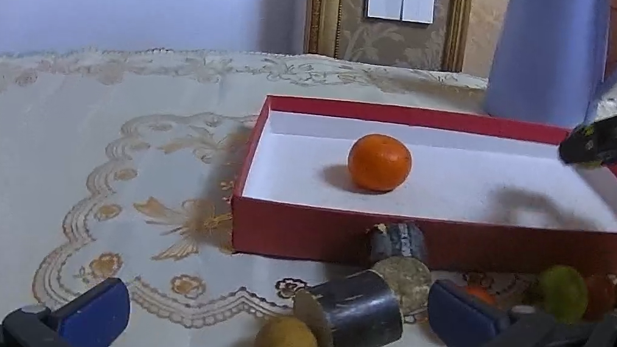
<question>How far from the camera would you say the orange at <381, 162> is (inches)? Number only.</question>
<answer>11.9</answer>
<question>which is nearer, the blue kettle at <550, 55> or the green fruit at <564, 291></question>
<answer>green fruit</answer>
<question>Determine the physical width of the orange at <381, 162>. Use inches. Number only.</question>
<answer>1.7</answer>
